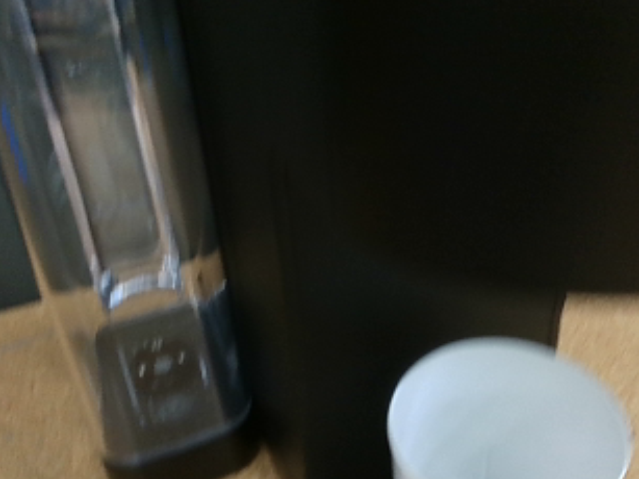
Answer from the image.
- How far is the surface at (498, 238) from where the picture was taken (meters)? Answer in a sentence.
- The surface at (498, 238) lies at roughly 0.110 m from the camera.
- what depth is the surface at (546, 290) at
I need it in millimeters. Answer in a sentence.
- Looking through the camera, the surface at (546, 290) is about 110 mm away.
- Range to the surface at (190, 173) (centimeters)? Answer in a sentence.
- Measured from the camera, the surface at (190, 173) is 24.8 cm away.
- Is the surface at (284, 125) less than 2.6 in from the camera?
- No.
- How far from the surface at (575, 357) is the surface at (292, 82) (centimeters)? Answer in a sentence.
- As the crow flies, the surface at (292, 82) to the surface at (575, 357) is 30.3 cm.
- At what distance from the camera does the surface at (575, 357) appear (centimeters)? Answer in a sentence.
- The range from the camera to the surface at (575, 357) is 38.1 cm.
